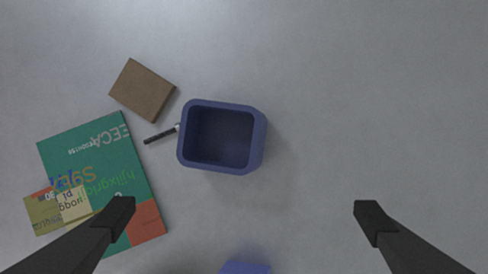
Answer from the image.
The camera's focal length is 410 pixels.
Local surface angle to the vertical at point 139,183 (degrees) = 79
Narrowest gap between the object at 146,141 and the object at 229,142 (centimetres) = 1.1
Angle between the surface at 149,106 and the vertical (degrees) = 90
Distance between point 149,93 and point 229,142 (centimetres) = 9.6
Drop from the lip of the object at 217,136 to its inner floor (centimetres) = 4.7
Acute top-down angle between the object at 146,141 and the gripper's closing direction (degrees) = 23
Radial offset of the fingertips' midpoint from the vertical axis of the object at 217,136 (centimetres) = 6.5
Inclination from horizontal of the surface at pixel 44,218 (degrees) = 0
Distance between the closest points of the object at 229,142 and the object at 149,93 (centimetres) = 3.3
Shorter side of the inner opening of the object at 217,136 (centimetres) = 5.1
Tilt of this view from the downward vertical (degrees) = 10
